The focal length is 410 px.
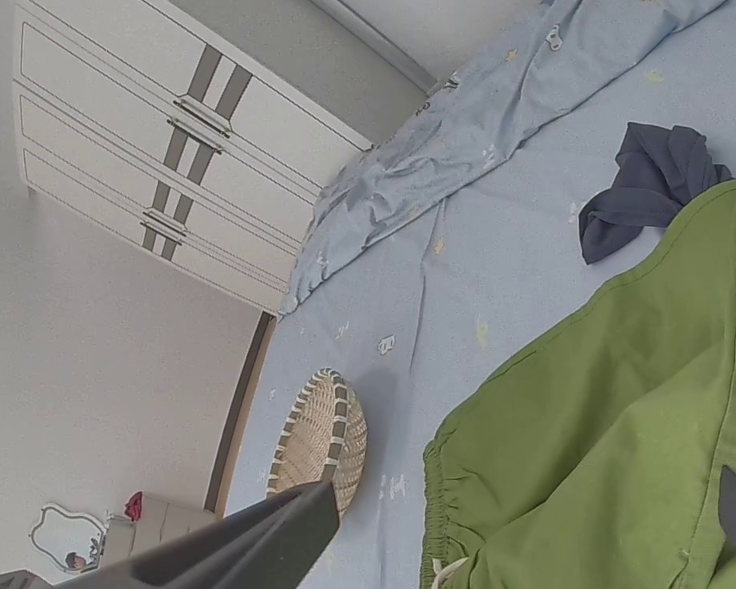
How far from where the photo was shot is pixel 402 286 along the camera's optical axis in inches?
29.71

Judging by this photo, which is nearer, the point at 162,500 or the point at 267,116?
the point at 267,116

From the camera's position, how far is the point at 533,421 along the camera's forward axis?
1.157 ft

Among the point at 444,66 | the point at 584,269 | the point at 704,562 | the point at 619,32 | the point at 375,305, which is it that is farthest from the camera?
the point at 444,66

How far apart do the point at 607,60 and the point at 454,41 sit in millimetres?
1211

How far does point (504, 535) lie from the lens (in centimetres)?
28.0

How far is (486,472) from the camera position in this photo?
374 mm

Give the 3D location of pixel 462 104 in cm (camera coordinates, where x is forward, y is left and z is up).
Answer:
(77.6, -17.2, 38.3)

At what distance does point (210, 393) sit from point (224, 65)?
8.460 feet

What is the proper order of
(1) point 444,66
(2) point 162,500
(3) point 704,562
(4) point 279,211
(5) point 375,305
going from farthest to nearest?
(2) point 162,500 → (4) point 279,211 → (1) point 444,66 → (5) point 375,305 → (3) point 704,562

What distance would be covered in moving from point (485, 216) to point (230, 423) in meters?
3.221

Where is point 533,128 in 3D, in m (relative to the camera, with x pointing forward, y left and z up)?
(0.590, -0.249, 0.267)

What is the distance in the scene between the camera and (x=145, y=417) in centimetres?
295.1

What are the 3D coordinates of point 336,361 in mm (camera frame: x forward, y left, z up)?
(869, 66, -134)

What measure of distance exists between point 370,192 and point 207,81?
825 millimetres

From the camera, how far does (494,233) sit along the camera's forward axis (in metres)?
0.570

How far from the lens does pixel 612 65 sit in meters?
0.473

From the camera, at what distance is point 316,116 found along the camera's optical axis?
1378 mm

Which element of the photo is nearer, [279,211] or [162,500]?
[279,211]

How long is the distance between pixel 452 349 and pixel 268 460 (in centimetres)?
66.8

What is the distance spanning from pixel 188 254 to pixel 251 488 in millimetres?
1598

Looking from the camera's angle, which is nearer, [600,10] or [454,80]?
[600,10]

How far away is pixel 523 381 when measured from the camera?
381mm
